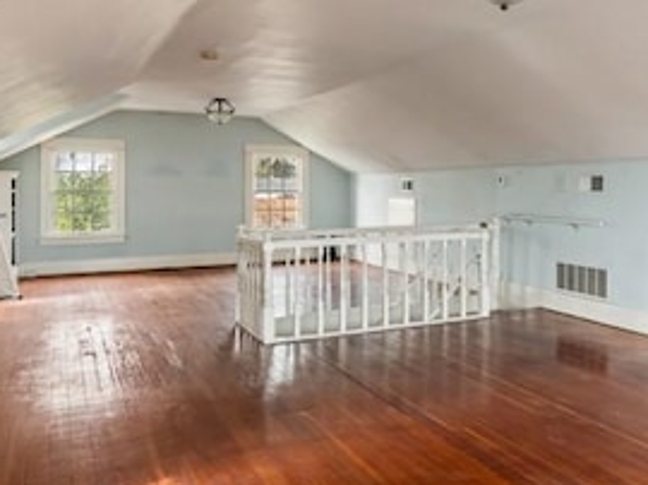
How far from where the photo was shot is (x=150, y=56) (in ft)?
17.8

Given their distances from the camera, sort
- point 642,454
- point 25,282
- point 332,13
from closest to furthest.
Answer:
point 642,454
point 332,13
point 25,282

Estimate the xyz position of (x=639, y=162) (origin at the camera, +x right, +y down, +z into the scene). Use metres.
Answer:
(2.99, -0.76, 5.64)

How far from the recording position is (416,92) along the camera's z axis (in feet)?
21.1

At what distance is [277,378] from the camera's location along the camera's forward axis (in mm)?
4863

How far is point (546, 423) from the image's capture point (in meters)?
3.69

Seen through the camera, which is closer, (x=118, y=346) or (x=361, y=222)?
(x=118, y=346)

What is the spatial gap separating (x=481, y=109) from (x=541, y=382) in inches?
111

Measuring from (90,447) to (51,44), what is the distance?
211 cm

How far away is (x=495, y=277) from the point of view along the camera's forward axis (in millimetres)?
6894

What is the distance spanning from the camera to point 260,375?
4.94 m

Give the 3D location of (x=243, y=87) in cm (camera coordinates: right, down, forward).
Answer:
(-84, -178, 744)

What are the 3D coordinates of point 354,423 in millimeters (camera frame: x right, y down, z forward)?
(213, 1034, 3874)

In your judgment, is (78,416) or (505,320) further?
(505,320)

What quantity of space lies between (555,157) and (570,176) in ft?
0.88

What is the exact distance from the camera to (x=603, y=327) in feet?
19.7

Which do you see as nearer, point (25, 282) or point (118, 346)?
point (118, 346)

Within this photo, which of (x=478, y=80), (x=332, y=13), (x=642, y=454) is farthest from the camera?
(x=478, y=80)

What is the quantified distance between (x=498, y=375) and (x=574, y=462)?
1497 millimetres

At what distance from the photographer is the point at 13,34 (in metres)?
3.09

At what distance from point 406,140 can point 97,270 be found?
506cm

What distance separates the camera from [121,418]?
4.17 metres

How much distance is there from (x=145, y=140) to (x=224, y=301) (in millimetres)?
3818
